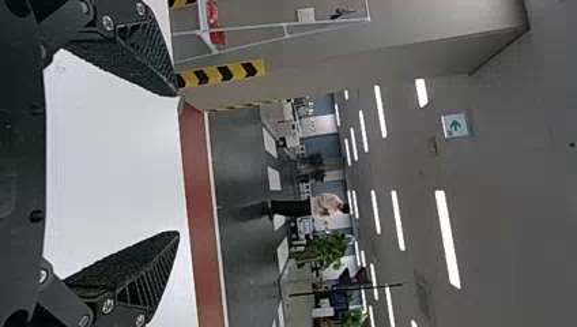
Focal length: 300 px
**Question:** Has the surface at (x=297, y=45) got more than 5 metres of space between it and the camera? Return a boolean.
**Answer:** False

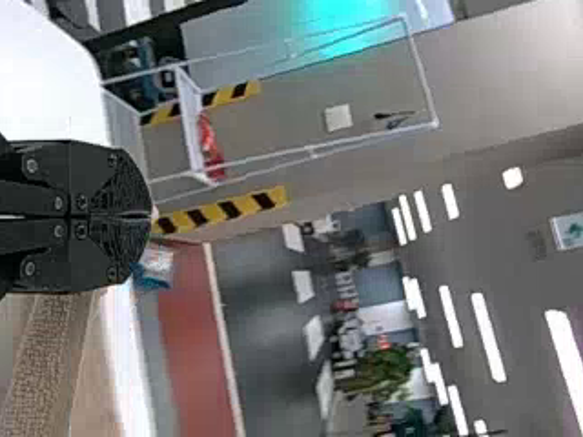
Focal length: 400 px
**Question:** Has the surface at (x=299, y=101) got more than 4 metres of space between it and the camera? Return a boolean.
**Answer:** False

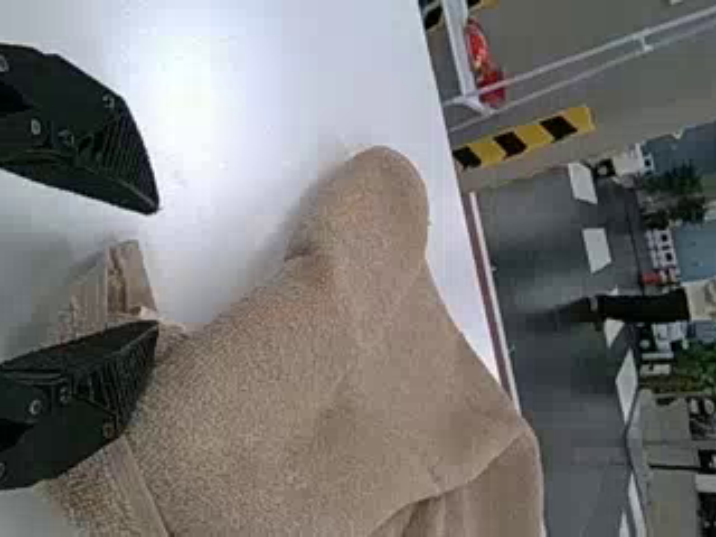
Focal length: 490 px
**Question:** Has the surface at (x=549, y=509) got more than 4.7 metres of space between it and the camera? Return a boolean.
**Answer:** False

